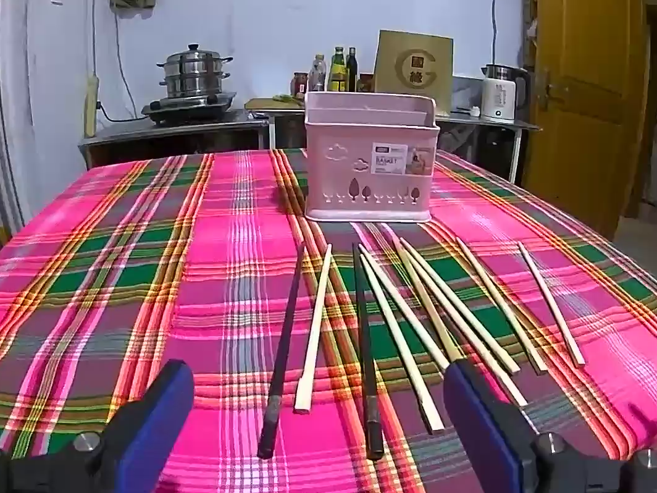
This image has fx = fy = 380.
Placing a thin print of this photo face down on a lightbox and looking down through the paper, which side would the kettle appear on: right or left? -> left
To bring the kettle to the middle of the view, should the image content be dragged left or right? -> left
